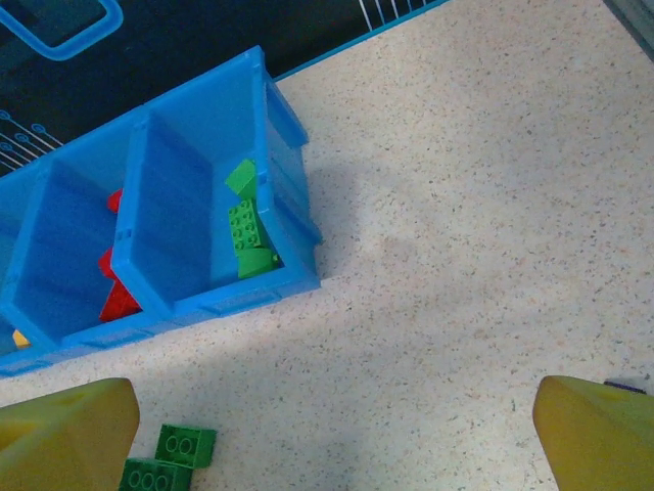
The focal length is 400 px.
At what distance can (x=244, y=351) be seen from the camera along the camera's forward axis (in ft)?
1.297

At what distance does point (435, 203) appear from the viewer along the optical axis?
0.378 m

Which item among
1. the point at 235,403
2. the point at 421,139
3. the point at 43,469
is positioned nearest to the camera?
the point at 43,469

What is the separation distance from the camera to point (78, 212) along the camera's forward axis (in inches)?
19.38

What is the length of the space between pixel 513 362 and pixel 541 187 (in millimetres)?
152

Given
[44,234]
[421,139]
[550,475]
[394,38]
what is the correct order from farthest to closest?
[394,38], [44,234], [421,139], [550,475]

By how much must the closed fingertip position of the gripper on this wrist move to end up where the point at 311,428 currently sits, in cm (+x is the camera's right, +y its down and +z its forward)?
(-1.6, 11.7, 24.5)

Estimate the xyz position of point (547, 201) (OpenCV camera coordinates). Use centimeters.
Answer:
(18.5, -4.1, 33.6)

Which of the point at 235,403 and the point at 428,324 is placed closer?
the point at 428,324

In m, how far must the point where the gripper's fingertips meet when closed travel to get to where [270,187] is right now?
0.243

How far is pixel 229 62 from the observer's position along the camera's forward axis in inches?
15.95

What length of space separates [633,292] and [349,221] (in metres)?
0.240

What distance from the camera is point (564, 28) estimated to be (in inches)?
15.66

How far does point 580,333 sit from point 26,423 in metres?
0.323

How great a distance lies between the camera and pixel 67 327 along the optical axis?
43.9 centimetres

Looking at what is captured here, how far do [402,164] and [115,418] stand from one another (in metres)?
0.369

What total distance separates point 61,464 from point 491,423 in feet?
0.941

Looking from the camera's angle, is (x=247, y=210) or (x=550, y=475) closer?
(x=550, y=475)

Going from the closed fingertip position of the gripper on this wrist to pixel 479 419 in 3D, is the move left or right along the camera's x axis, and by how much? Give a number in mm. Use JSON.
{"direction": "right", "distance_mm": 110}

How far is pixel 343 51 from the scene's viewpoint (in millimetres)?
519

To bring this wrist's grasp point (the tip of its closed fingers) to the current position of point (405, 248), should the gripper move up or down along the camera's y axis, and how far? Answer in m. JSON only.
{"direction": "up", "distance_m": 0.036}

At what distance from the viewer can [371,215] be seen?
0.400 metres

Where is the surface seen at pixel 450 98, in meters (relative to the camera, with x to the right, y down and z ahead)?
(0.128, -0.159, 0.419)

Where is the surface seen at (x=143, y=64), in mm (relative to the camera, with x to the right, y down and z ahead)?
(-248, -248, 532)

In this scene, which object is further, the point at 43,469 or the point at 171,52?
the point at 171,52

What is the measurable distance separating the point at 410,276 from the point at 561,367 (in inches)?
5.28

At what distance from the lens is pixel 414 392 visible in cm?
31.7
